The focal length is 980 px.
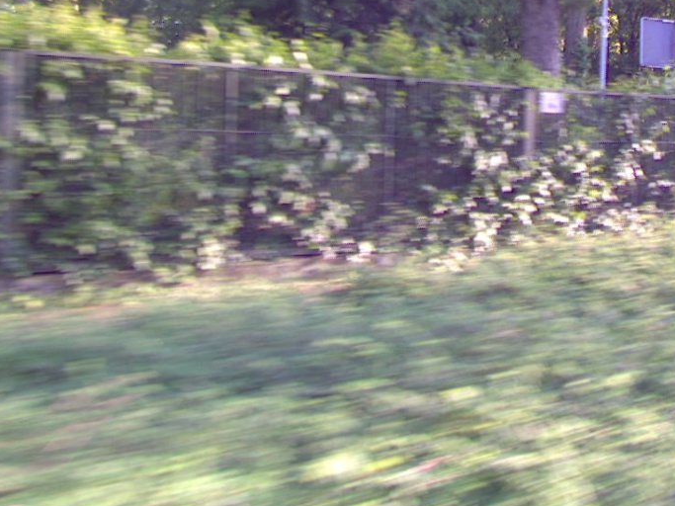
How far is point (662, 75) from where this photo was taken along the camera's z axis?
36.3ft

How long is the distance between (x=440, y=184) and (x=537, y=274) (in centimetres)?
445

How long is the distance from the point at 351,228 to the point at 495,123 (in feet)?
6.49

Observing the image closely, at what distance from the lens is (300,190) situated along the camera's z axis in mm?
9234

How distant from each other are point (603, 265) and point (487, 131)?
4291mm

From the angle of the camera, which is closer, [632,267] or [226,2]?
[632,267]

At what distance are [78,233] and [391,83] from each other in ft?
10.2

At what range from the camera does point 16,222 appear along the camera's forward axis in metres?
7.24

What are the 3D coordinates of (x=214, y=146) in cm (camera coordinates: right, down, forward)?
(-97, -83, 802)

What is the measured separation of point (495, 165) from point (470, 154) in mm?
506

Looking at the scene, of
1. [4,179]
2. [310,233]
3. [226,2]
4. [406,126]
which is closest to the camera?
[4,179]

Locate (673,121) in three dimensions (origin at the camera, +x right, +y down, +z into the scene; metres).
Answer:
(3.98, -1.49, 11.16)

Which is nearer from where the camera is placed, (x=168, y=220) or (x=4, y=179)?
(x=4, y=179)

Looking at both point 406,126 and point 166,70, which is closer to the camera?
point 166,70

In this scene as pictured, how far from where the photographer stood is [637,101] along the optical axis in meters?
10.5

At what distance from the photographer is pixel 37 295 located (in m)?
7.25

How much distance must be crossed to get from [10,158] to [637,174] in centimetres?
717

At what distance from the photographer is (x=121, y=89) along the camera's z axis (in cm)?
752

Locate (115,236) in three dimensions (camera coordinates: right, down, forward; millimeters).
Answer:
(-1610, -134, 7467)

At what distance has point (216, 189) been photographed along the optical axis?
7.89m

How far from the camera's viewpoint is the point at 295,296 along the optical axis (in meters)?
7.91

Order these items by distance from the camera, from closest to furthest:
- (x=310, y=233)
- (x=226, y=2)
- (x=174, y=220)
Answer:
(x=174, y=220) → (x=310, y=233) → (x=226, y=2)

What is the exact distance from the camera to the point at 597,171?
10450mm
